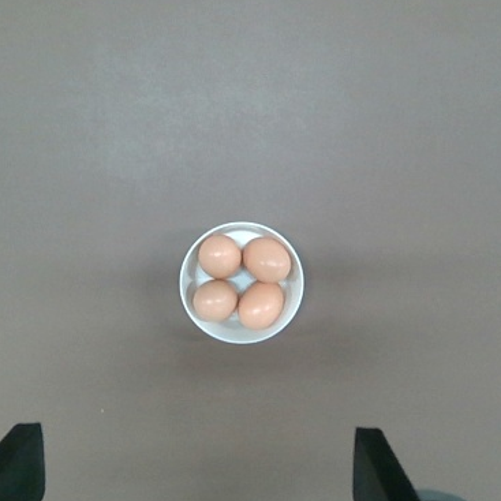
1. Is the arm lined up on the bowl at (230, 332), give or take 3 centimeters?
no
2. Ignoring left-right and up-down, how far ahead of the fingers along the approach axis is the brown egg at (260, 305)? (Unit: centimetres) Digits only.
34.4
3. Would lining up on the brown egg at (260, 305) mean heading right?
yes
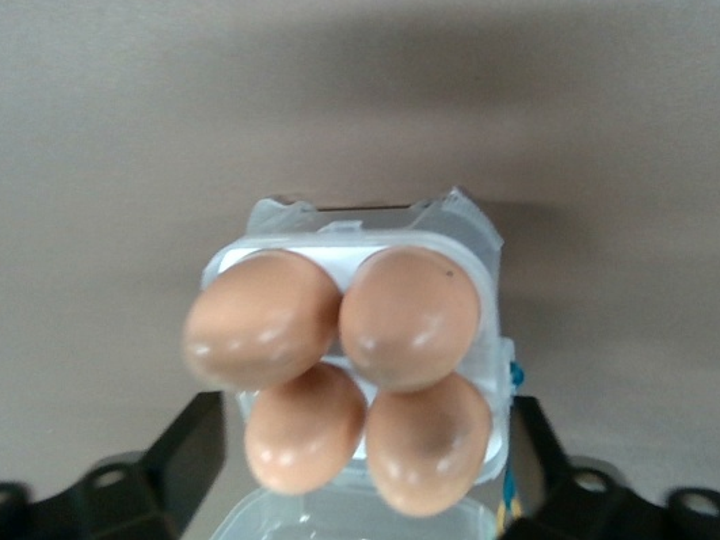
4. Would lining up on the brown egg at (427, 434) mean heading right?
yes
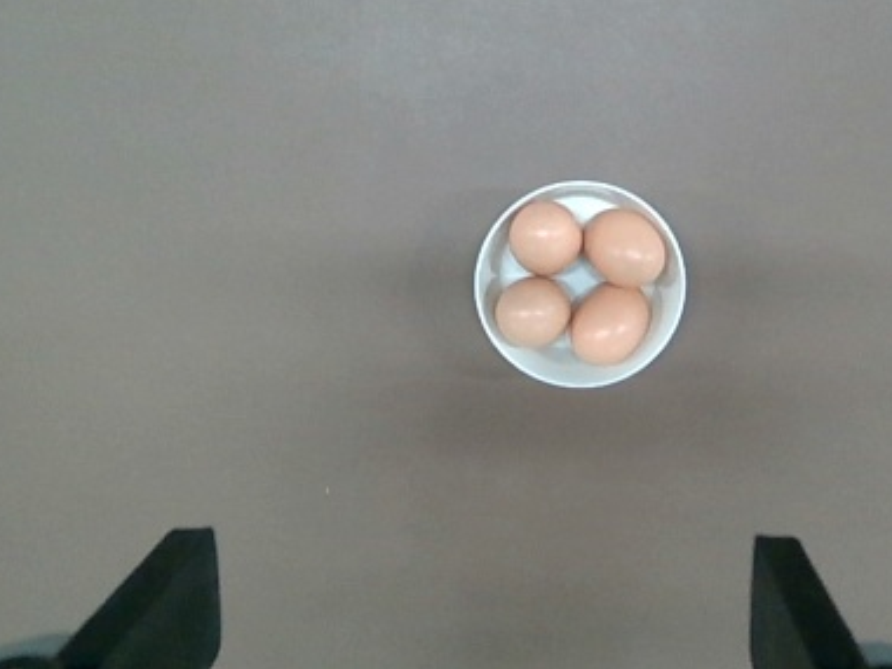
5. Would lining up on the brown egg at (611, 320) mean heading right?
yes
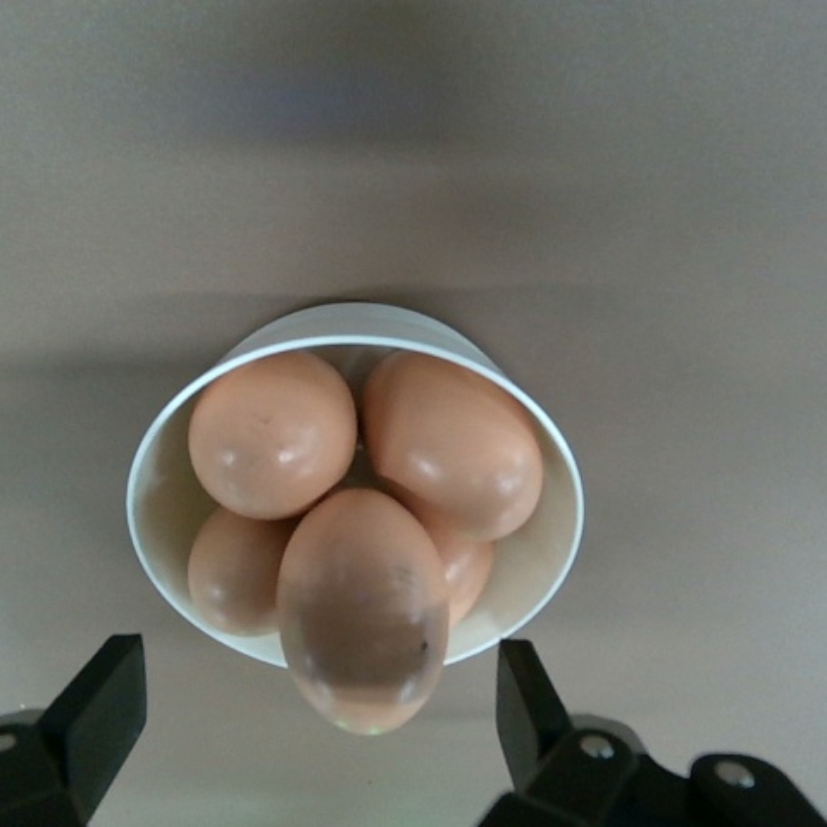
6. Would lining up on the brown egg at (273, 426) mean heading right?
no
